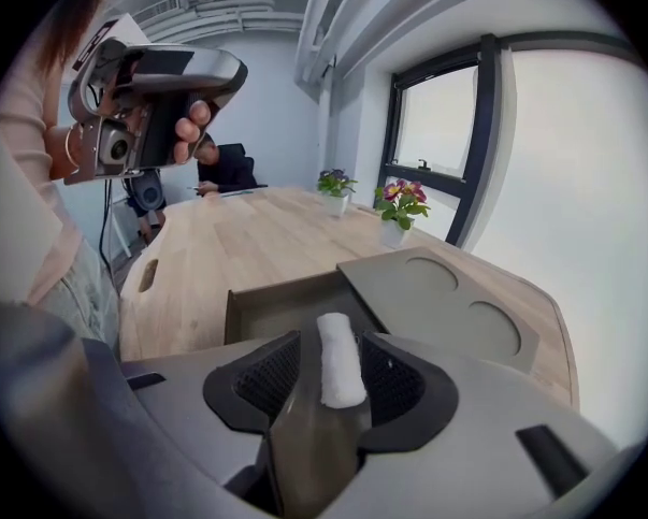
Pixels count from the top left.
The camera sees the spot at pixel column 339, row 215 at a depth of 19.5 inches.
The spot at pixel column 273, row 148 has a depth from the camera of 72.3 inches.
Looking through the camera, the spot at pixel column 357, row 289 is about 6.9 inches away.
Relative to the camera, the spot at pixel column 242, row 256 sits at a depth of 11.6 inches.
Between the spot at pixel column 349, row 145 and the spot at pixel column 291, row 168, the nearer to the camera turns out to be the spot at pixel column 349, row 145.
